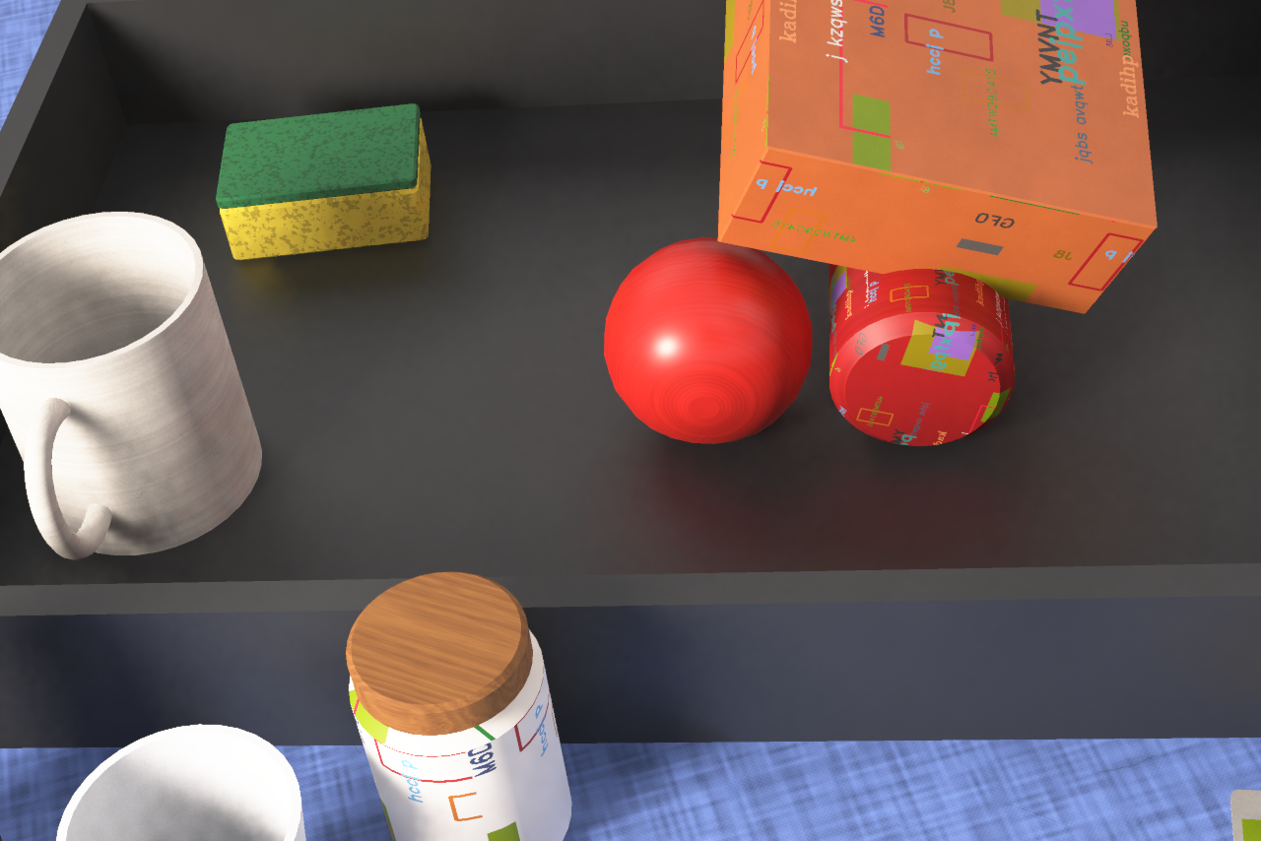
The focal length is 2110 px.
(1) Can you tell how far the mug at <130, 410> is from the camera?
A) 40 cm B) 20 cm C) 10 cm D) 79 cm
Solution: D
(2) Depth to the jar at <457, 713>, please.
A) 189 cm B) 65 cm C) 111 cm
Solution: B
(3) Which has the larger distance to the camera, point <1097, 276> or the sponge at <325, 182>?
A) the sponge at <325, 182> B) point <1097, 276>
Solution: A
(4) Looking at this photo, is point <473, 805> or point <314, 355> farther from where the picture was taken?
A) point <314, 355> B) point <473, 805>
Solution: A
(5) Quick one: point <1150, 532> nearer the lens than point <466, 277>?
A) No B) Yes
Solution: B
(6) Does the gap between the lens and point <719, 365> exceed 200 cm?
A) Yes B) No
Solution: B
